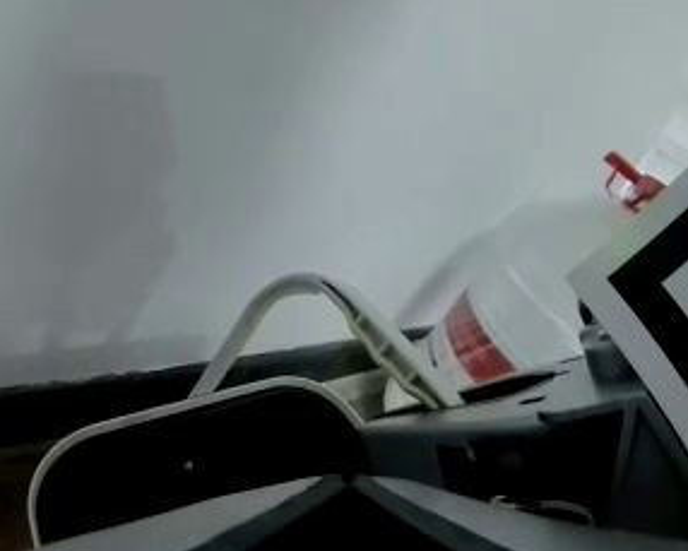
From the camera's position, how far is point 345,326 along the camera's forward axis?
517 millimetres

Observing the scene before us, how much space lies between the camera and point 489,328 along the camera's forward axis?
1.410 ft

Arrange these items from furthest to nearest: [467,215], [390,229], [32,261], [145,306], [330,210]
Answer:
[467,215], [390,229], [330,210], [145,306], [32,261]

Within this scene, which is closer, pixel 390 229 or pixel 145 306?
pixel 145 306

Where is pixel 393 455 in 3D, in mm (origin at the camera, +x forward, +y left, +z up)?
(137, -20, -73)

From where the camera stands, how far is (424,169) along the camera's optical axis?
0.385 metres

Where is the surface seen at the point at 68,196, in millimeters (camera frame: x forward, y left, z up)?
(209, 184, 56)

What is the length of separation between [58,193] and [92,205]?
0.082 feet

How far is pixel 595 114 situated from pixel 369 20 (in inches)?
18.34

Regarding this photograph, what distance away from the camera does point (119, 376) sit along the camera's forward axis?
333mm

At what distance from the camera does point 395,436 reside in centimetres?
13.6

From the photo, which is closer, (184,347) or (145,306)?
(145,306)

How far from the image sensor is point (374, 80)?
28.0cm

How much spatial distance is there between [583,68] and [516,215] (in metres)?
0.230

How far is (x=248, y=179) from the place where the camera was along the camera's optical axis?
0.283 meters

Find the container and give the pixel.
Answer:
(92,448)

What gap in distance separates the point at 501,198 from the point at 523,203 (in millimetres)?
78

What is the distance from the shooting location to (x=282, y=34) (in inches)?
8.67
